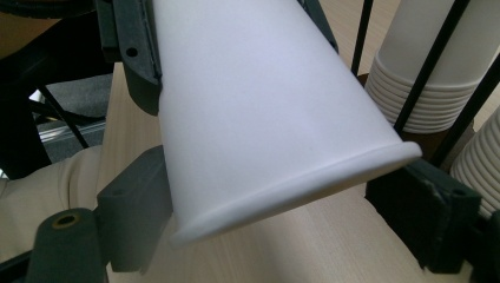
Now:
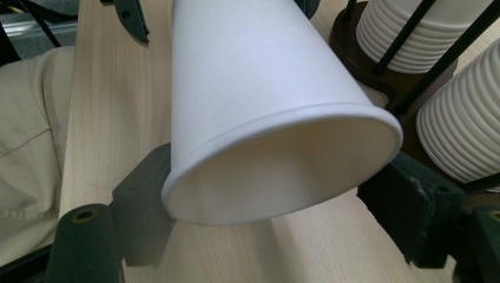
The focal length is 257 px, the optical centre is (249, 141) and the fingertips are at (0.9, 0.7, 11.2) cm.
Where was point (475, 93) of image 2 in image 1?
out of view
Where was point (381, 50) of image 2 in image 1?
[393, 115]
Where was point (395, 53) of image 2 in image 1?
[409, 116]
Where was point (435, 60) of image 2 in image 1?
[454, 117]
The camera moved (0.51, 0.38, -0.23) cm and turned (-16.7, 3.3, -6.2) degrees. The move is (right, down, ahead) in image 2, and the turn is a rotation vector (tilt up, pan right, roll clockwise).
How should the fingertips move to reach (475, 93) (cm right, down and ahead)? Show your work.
Same point in image 1: out of view, so can't triangulate
Depth ≈ 13.4 cm
Right of the camera = (x - centre x) * depth / focal length = (475 - 249) * 13.4 / 257 = 11.8 cm
Down from the camera = (y - centre y) * depth / focal length = (93 - 141) * 13.4 / 257 = -2.5 cm
Offset = (right, down, depth) - fingertips = (11.8, -2.5, 13.4) - (0.9, 0.7, 11.2) = (10.9, -3.2, 2.2) cm
Would the fingertips close on that exact spot? no
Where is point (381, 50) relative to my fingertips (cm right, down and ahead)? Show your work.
Same point in image 1: (393, 115)
Lens distortion: small
With the camera's turn undone = (393, 115) rotated by (16.7, -3.3, 6.2) degrees = (389, 53)
Disparity in x = 389 - 381 = 8 px, too small to triangulate
Depth ≈ 19.6 cm
Right of the camera = (x - centre x) * depth / focal length = (381 - 249) * 19.6 / 257 = 10.1 cm
Down from the camera = (y - centre y) * depth / focal length = (50 - 141) * 19.6 / 257 = -6.9 cm
Offset = (right, down, depth) - fingertips = (10.1, -6.9, 19.6) - (0.9, 0.7, 11.2) = (9.2, -7.6, 8.4) cm
Would the fingertips close on that exact spot? no
